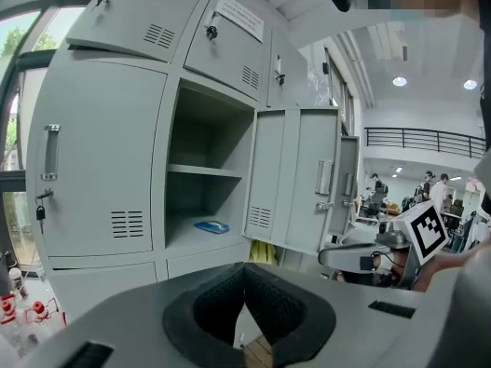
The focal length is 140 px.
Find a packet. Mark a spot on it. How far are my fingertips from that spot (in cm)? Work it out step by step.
Where the fingertips would meet: at (251, 262), depth ≈ 11.0 cm
Packet: at (211, 228), depth ≈ 46.5 cm
Forward = object depth - fingertip depth = 46.5 - 11.0 = 35.5 cm
Right of the fingertips ≈ -11.0 cm
Down from the fingertips ≈ 5.0 cm
Straight-line distance = √(forward² + right² + down²) = √(35.5² + (-11.0)² + 5.0²) = 37.5 cm
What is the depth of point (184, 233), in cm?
43.1
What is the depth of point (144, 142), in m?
0.254
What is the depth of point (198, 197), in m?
0.797
